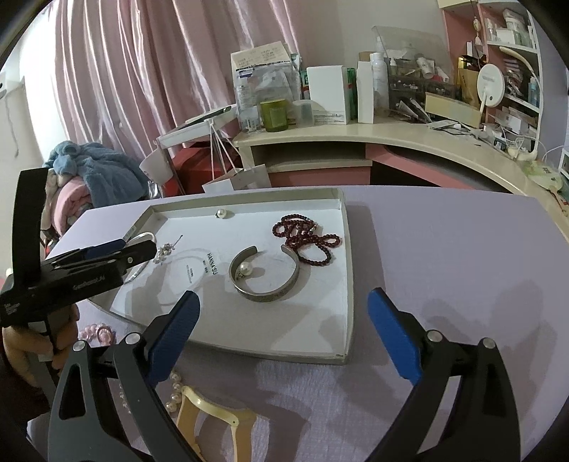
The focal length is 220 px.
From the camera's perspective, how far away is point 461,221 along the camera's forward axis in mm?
209

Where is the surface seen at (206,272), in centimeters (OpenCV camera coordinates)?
(-8.3, 4.4, 22.2)

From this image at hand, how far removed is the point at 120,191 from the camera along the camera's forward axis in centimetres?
86.2

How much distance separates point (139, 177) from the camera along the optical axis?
3.321 feet

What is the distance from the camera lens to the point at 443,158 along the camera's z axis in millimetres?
452

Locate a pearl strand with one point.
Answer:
[174, 387]

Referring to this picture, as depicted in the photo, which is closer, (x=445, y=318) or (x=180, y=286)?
(x=445, y=318)

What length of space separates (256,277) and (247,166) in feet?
1.610

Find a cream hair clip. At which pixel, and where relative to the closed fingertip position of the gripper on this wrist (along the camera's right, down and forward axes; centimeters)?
[218,409], offset (-3.8, 6.4, -4.1)

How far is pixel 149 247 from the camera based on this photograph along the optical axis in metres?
0.180

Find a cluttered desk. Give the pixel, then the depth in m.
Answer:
[355, 138], 0.518 m

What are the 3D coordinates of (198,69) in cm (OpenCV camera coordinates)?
(-36.8, -69.4, 70.0)

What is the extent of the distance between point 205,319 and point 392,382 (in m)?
0.163

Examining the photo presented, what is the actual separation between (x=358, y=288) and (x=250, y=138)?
54.2cm

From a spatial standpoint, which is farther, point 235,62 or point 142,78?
point 142,78

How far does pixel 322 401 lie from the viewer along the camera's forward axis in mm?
114

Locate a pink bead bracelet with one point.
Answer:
(98, 332)

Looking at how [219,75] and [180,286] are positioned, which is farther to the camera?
[219,75]

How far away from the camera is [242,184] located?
605 millimetres

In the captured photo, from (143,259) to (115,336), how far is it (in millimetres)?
106

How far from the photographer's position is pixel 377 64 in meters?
0.570
